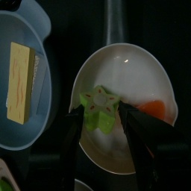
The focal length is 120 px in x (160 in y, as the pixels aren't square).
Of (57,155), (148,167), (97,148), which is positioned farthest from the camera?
(97,148)

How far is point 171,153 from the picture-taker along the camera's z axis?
7.0cm

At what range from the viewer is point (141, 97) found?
0.504 ft

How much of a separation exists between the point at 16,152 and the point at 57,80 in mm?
158

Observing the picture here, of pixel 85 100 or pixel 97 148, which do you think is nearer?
pixel 85 100

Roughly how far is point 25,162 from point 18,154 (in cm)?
1.8

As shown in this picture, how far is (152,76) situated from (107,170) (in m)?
0.11

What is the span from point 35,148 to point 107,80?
11.1 cm

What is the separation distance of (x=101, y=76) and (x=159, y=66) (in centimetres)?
7.0

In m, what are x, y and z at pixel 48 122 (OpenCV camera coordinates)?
(-0.054, 0.022, 0.132)

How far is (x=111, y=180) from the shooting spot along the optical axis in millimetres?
181

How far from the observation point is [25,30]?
0.16 metres

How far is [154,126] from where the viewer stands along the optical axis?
8.5 centimetres

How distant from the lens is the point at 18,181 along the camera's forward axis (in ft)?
0.72

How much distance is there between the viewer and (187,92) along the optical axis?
0.14 metres

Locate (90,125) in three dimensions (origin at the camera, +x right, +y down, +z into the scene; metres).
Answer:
(-0.006, 0.025, 0.134)

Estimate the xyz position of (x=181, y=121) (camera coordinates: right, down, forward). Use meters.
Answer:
(0.112, 0.025, 0.150)

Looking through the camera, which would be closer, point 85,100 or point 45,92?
point 85,100

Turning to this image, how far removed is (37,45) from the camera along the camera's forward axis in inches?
6.61

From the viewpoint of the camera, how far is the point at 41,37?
0.391 feet

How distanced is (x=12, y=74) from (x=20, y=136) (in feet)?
0.21

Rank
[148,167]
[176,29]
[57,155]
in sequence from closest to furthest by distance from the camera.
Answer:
1. [57,155]
2. [148,167]
3. [176,29]

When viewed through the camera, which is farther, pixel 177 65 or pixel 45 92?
pixel 45 92
